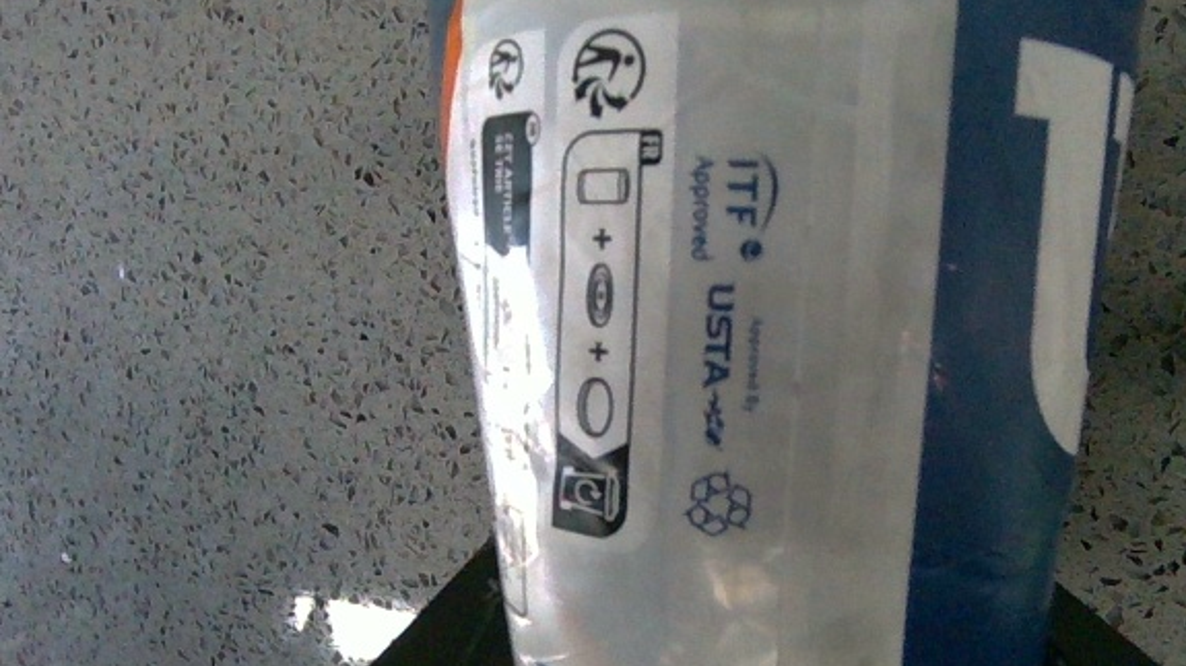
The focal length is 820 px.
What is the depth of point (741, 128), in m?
0.060
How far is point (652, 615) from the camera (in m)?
0.066
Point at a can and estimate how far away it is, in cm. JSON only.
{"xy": [786, 112], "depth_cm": 6.0}
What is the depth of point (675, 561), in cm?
6.5
